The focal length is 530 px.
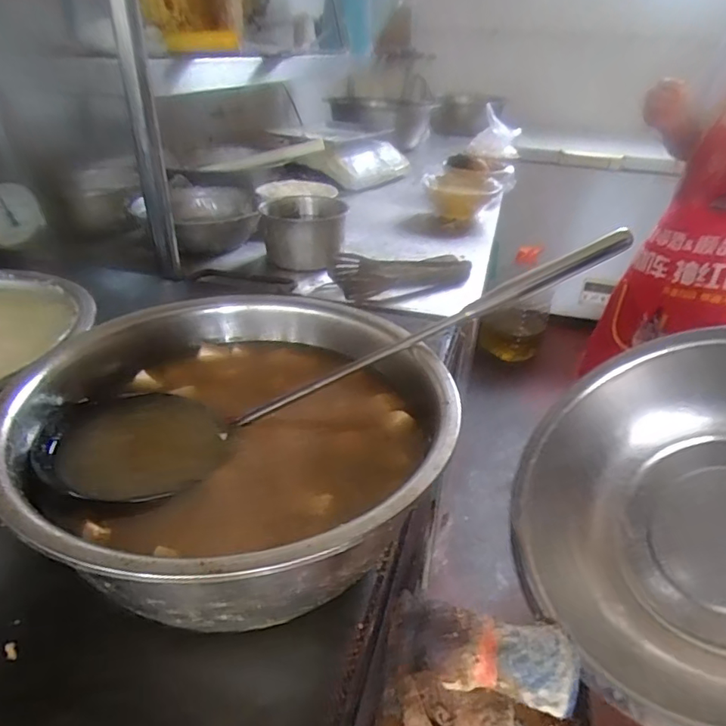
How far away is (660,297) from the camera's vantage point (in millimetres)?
1190

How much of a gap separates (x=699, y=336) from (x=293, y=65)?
93.8 centimetres

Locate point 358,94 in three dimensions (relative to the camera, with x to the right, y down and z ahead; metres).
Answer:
(-0.019, -1.034, 2.028)

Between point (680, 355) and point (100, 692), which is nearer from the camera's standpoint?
point (100, 692)

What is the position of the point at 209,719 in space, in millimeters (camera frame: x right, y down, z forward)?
(-80, 186, 275)

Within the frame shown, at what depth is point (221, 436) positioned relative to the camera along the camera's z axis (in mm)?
348

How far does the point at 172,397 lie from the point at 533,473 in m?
0.393

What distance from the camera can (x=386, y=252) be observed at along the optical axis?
1.004m

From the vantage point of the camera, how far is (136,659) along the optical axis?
29.8cm

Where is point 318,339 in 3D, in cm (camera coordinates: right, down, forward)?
(-3.8, -2.1, 45.5)

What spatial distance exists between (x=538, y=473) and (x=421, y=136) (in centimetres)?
185.3

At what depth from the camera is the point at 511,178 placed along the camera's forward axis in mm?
1348

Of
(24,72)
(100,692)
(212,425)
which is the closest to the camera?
(100,692)

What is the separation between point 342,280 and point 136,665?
0.608 m

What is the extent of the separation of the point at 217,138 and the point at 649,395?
144.7 cm

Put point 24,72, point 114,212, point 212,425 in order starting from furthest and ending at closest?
point 114,212 → point 24,72 → point 212,425

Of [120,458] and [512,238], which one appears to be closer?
[120,458]

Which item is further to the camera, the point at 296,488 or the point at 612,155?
the point at 612,155

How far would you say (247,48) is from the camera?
944 millimetres

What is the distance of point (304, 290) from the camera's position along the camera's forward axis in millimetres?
813

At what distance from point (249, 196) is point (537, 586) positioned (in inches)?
34.09

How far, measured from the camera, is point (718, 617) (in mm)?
468

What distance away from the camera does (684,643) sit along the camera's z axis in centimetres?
46.8
